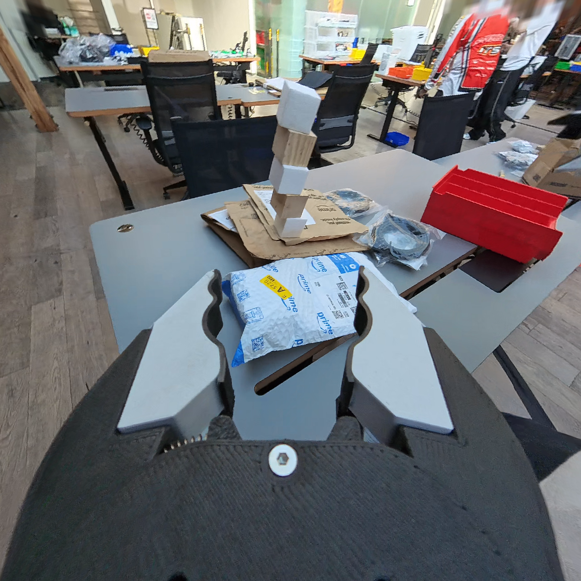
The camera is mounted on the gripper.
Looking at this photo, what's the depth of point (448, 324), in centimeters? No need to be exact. 47 centimeters.
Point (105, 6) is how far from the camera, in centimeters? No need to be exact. 479 centimeters.
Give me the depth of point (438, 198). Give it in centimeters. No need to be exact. 63 centimeters.
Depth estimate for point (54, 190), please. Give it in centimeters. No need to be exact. 237 centimeters.
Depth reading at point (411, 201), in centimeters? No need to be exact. 78 centimeters.
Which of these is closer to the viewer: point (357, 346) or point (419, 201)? Point (357, 346).
